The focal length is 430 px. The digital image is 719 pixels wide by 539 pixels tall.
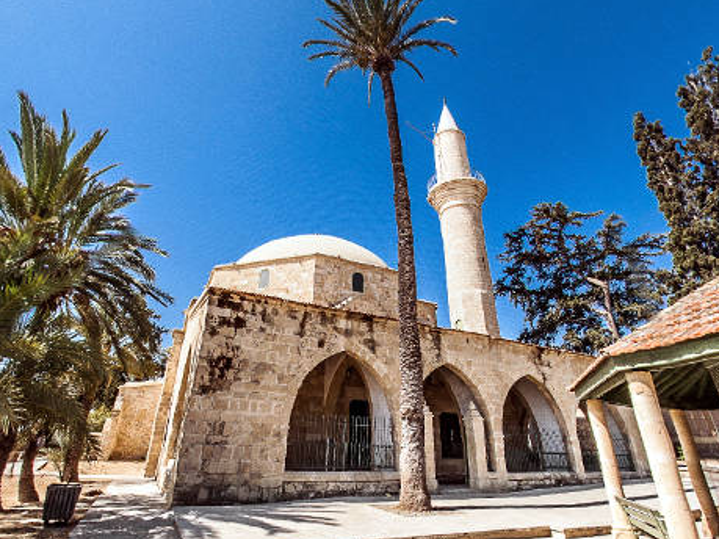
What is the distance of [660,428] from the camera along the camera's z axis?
134 inches

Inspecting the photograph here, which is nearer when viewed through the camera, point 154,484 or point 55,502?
point 55,502

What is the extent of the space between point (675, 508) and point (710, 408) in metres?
3.48

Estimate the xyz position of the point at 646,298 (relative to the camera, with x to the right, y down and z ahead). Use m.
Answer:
(14.94, 1.51, 20.97)

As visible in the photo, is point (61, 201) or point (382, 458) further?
point (382, 458)

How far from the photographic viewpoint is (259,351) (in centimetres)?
904

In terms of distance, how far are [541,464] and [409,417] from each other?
708 cm

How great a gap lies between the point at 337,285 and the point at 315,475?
710cm

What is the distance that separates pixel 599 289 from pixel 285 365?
63.5ft

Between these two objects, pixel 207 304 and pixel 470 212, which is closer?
pixel 207 304

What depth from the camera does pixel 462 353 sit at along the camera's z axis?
1153cm

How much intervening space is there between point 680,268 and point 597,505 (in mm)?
12991

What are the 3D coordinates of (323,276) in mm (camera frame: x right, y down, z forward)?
(-1153, 242, 14704)

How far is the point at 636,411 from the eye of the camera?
3.54 m

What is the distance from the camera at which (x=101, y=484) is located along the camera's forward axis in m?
12.4

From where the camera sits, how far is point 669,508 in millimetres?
3149

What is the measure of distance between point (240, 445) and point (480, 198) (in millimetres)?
12324

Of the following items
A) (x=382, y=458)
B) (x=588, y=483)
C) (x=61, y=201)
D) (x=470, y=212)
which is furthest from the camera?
(x=470, y=212)

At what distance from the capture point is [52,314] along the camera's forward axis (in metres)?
8.00

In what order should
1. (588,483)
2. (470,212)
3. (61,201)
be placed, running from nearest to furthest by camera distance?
(61,201) < (588,483) < (470,212)

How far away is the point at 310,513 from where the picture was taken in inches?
264

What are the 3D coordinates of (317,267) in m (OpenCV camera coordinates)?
(-1.36, -0.08, 14.70)

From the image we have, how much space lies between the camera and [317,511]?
6.90 m
